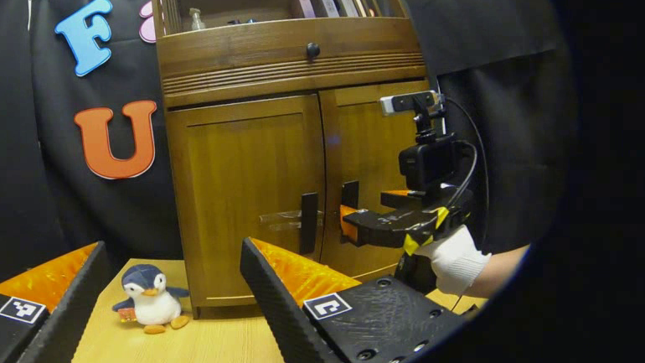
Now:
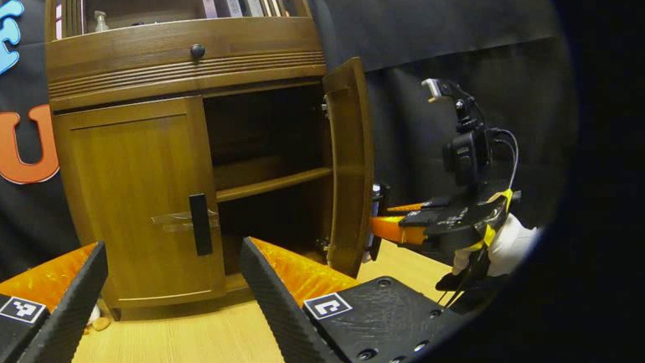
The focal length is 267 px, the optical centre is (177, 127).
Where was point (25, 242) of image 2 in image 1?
[107, 238]
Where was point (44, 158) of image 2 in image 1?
[137, 154]
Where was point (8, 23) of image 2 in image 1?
[97, 20]
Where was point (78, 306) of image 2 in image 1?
on the gripper
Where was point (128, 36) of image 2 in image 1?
[241, 33]
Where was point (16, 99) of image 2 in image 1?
[109, 95]
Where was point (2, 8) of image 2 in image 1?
[90, 6]
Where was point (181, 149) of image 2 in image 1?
[295, 148]
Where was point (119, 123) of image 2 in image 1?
[236, 121]
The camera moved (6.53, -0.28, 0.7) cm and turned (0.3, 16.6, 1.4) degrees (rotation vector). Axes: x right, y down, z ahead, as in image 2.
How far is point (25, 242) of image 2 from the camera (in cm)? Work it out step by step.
In image 1: (107, 238)
Lens distortion: too large to triangulate
Depth by eye ~ 81.6 cm
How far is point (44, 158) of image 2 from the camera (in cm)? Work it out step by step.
In image 1: (137, 154)
Lens distortion: too large to triangulate
Depth by eye ~ 82.8 cm
